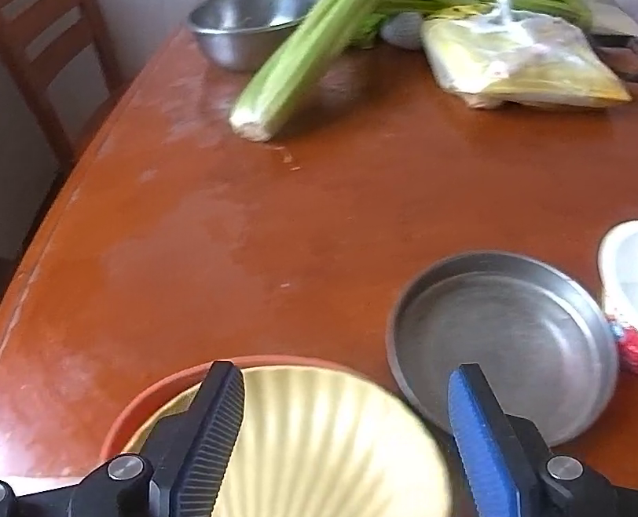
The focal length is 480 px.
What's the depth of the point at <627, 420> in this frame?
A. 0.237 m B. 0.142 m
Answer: A. 0.237 m
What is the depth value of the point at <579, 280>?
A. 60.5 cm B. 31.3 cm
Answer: B. 31.3 cm
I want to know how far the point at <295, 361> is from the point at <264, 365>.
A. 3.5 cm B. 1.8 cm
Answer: B. 1.8 cm
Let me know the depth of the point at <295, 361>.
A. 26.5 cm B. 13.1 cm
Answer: A. 26.5 cm
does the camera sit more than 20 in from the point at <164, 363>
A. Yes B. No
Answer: B. No
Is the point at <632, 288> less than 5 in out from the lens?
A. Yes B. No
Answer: B. No
